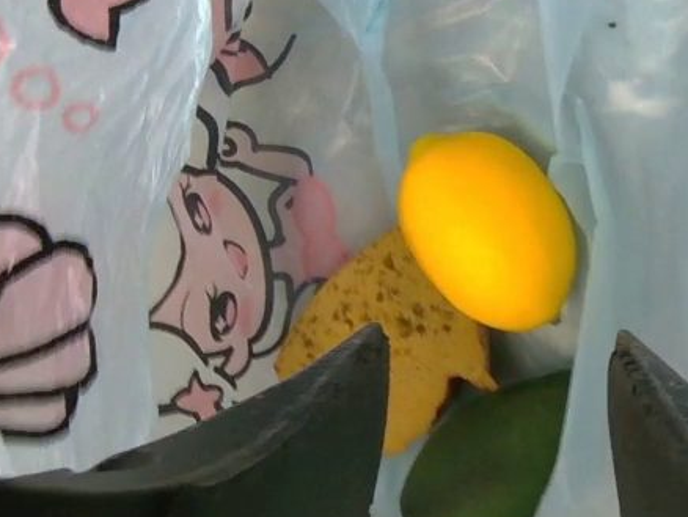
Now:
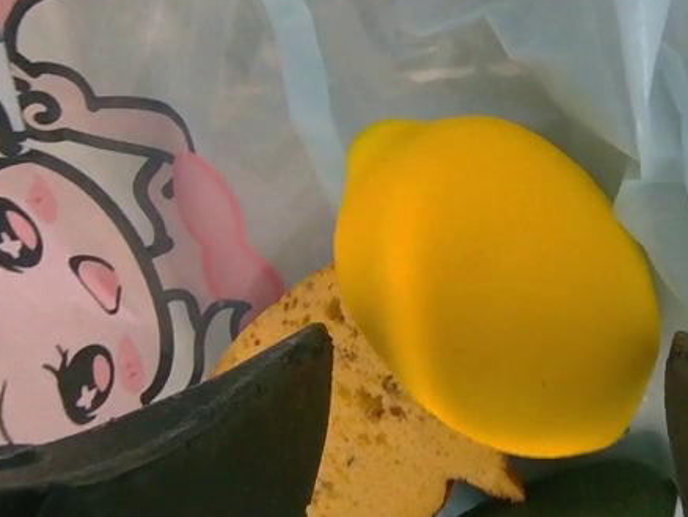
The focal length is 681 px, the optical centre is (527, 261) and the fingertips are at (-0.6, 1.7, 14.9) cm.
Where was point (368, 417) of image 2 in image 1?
[401, 335]
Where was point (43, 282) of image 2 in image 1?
[211, 245]
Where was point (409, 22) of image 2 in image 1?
[447, 98]
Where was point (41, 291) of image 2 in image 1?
[210, 250]
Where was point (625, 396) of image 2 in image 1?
[557, 300]
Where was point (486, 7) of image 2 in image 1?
[490, 88]
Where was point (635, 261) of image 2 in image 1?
[562, 212]
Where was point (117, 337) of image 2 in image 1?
[241, 294]
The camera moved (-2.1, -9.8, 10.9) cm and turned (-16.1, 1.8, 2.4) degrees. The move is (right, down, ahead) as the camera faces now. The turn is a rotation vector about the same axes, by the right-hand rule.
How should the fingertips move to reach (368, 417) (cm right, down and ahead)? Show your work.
Match in image 1: (401, 335)
Lens distortion: small
Corrected for the turn = (401, 335) rotated by (16.1, -1.8, -2.4) degrees = (377, 148)
Disparity in y = 148 - 417 = -269 px
Pixels from centre = 148 - 261 = -113 px
Depth = (focal length × move down - pixels from centre × move ahead) / disparity = (681 × (-9.8) - (-113) × 10.9) / (-269) = (-6673.8 - (-1231.7)) / (-269) = -5442.1 / (-269) = 20.2 cm
Right of the camera = (x - centre x) × depth / focal length = (368 - 527) × 20.2 / 681 = -4.7 cm
Down from the camera = (y - centre y) × depth / focal length = (417 - 261) × 20.2 / 681 = 4.6 cm
From the fingertips = (right, down, depth) - fingertips = (-4.7, 4.6, 20.2) - (-0.6, 1.7, 14.9) = (-4.1, 2.9, 5.3) cm
If I closed now, would that point be between the fingertips? no
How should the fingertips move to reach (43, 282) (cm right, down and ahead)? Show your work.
Match in image 1: (211, 245)
Lens distortion: small
Corrected for the turn = (211, 245) rotated by (16.1, -1.8, -2.4) degrees = (165, 60)
Disparity in y = 60 - 282 = -222 px
Pixels from centre = 60 - 261 = -201 px
Depth = (focal length × move down - pixels from centre × move ahead) / disparity = (681 × (-9.8) - (-201) × 10.9) / (-222) = (-6673.8 - (-2190.9)) / (-222) = -4482.9 / (-222) = 20.2 cm
Right of the camera ≈ -14.6 cm
Down from the camera ≈ 0.6 cm
From the fingertips = (right, down, depth) - fingertips = (-14.6, 0.6, 20.2) - (-0.6, 1.7, 14.9) = (-14.0, -1.1, 5.3) cm
If I closed now, would that point be between the fingertips? no
